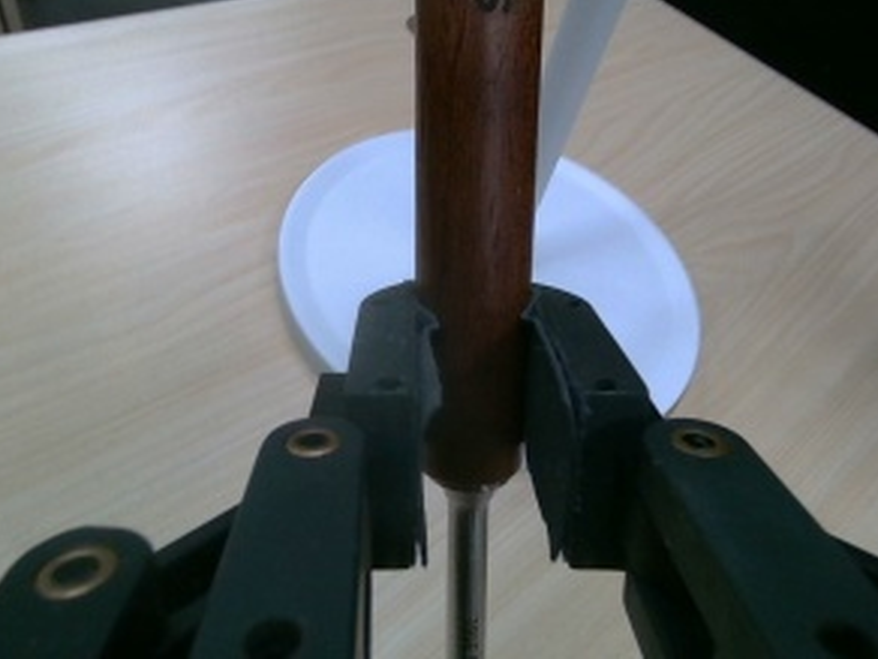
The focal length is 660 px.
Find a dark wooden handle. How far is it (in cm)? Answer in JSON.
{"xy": [473, 209], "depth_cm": 8.8}
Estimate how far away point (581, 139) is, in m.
0.42
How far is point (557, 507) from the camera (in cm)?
8.1
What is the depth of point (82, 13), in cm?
156.3
